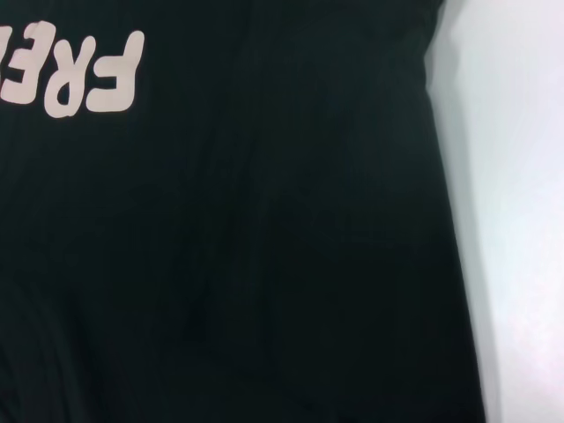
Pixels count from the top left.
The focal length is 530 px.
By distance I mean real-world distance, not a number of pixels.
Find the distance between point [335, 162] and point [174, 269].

~9.5 cm.

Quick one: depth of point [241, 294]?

~24.2 cm.

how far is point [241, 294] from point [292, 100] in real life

~9.2 cm.

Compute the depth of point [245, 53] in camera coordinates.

~26.5 cm.

